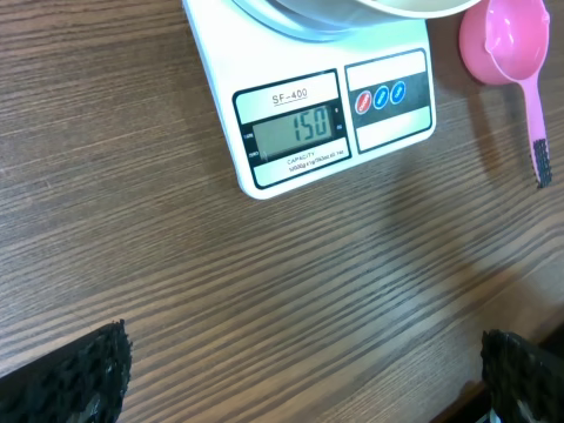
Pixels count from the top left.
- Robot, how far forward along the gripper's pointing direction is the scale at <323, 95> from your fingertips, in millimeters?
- 160 mm
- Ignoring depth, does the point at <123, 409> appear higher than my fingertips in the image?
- no
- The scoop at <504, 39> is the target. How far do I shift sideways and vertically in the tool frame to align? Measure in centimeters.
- right 15.1 cm, up 6.4 cm
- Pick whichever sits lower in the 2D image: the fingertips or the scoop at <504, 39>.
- the fingertips
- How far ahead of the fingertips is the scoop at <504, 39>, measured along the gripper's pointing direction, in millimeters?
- 264 mm
